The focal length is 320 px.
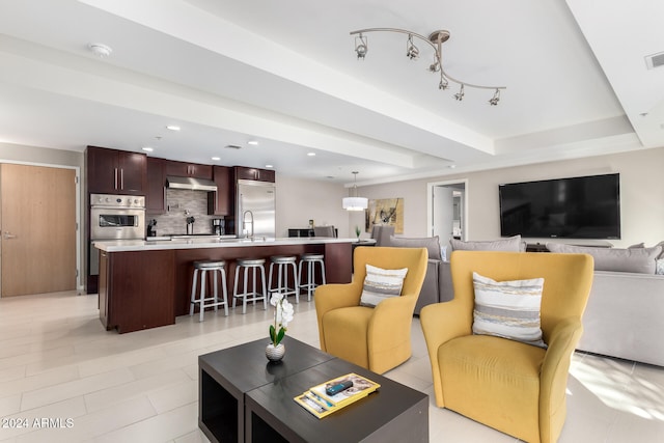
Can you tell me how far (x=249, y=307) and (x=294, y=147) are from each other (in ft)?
8.15

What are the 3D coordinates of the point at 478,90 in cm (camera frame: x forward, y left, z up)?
(356, -161, 144)

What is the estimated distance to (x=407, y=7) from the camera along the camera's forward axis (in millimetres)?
2209

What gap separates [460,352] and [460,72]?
8.51 feet

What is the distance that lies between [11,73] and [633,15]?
4675 mm

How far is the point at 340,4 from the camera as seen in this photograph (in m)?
2.18

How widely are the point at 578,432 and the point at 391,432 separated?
50.7 inches

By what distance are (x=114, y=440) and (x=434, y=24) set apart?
3298mm

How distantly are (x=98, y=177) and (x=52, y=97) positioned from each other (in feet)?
7.50

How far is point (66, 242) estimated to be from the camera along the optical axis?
18.3 ft

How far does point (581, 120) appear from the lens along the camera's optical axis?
4566 millimetres

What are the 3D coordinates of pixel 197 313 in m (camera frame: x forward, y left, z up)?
(4.11, 1.70, -1.17)

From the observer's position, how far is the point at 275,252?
491 centimetres

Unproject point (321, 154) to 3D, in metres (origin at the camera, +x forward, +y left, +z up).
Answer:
(5.61, 0.19, 1.17)

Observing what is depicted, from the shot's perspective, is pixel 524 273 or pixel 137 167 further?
pixel 137 167

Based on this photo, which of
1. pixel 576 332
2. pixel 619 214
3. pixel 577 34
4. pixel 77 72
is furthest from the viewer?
pixel 619 214

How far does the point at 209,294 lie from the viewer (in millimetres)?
4328

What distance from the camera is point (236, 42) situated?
2.42 m

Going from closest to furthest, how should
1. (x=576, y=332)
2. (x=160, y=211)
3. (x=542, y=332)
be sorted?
1. (x=576, y=332)
2. (x=542, y=332)
3. (x=160, y=211)

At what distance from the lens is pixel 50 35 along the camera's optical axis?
2168 millimetres

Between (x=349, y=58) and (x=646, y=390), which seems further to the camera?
(x=349, y=58)

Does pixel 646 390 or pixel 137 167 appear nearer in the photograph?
pixel 646 390

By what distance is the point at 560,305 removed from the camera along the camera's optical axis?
191cm
